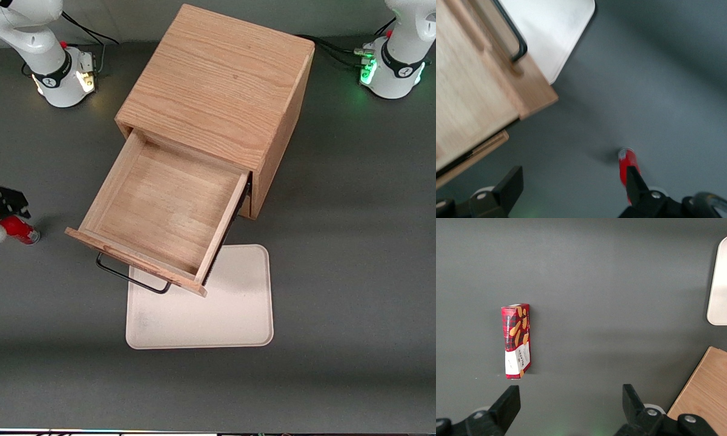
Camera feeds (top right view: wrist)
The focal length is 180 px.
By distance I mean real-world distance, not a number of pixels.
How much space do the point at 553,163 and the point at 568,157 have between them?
0.058m

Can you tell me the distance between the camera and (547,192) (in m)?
0.608

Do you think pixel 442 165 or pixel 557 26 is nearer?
pixel 442 165

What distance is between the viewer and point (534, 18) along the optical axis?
480mm

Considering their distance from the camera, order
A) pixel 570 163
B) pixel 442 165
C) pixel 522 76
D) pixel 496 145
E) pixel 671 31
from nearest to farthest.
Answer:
pixel 522 76 → pixel 442 165 → pixel 671 31 → pixel 496 145 → pixel 570 163

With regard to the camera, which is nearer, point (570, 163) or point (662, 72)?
point (662, 72)

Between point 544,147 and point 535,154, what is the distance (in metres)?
0.045

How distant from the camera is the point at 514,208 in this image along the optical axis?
643 millimetres

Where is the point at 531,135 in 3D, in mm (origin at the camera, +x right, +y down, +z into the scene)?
(-168, 84, 565)

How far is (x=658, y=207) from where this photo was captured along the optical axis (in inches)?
3.36

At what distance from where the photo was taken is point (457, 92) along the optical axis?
0.334m

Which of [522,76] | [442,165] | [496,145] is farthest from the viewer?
[496,145]

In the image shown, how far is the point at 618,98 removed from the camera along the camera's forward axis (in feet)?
1.650

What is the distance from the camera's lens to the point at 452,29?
11.77 inches

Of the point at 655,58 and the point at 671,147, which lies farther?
the point at 671,147

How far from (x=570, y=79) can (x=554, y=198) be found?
41.8 cm

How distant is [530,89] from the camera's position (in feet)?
0.873

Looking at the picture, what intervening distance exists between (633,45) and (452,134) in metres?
0.474

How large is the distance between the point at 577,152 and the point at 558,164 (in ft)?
0.258

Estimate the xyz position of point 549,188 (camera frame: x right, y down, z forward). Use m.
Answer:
(-0.117, 0.276, 0.603)

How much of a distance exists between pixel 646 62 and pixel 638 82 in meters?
0.059

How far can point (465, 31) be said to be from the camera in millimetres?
235

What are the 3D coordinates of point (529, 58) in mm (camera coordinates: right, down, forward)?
(-104, -96, 331)
